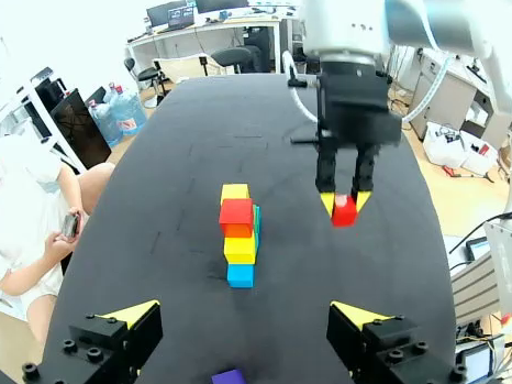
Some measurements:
### If the photo were read like a map with north at the top, which of the red cube at (x=236, y=220) or the purple cube at (x=229, y=383) would be further north?
The red cube

### Scanning the photo bottom row first and moving up, which gets encountered later, the purple cube at (x=229, y=383) or the red cube at (x=236, y=220)?
The red cube

